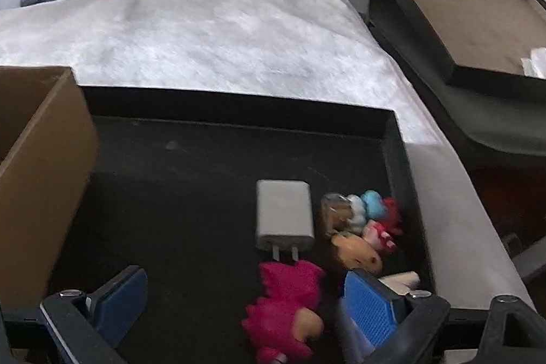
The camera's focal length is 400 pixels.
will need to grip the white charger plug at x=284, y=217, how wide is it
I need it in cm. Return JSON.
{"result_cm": 3.5}
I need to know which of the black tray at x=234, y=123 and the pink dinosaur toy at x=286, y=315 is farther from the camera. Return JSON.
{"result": "black tray"}
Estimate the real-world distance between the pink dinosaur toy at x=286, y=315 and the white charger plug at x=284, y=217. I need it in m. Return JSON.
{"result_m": 0.071}
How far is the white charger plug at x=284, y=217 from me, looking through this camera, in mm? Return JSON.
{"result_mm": 248}
